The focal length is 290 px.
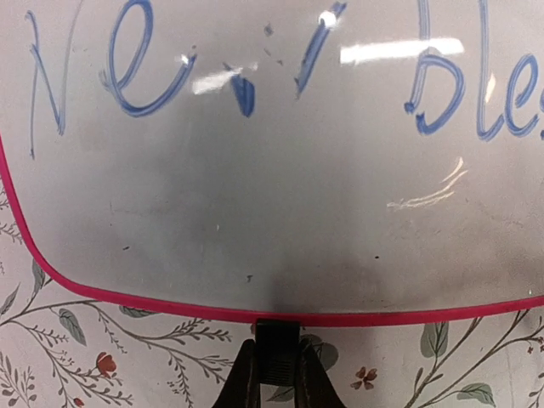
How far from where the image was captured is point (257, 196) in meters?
0.08

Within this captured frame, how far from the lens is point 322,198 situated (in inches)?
3.00

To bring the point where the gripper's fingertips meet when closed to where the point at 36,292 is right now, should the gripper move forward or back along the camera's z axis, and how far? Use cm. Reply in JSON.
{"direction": "forward", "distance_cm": 2.1}

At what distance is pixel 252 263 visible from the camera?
0.279 feet

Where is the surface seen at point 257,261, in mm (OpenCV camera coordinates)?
(-5, 18, 85)

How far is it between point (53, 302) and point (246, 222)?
119 millimetres

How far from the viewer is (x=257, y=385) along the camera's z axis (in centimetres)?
6.5

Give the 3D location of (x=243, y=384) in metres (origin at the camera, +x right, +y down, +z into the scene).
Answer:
(-0.008, 0.048, 0.065)

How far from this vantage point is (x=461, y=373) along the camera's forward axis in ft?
0.32

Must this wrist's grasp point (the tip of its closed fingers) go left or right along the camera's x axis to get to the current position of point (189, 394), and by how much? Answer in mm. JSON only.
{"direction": "left", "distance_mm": 37}

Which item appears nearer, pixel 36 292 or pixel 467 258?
pixel 467 258

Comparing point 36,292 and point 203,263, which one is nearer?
point 203,263

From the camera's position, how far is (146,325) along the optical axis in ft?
0.36

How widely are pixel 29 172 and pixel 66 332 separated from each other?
0.275 feet

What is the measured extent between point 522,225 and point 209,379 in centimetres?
13.6

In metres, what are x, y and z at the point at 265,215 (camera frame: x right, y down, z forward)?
(-0.002, 0.004, 0.079)

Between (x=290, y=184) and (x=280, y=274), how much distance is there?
0.03m

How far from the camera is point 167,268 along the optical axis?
0.290ft

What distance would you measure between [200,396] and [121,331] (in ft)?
0.15

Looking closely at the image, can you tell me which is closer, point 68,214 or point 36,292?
point 68,214

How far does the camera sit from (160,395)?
9.9cm

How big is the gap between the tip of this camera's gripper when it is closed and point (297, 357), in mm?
17

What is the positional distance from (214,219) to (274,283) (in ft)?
0.09

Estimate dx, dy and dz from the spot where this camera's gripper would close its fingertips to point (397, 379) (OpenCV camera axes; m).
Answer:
(0.051, 0.022, 0.005)

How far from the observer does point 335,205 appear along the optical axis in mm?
77
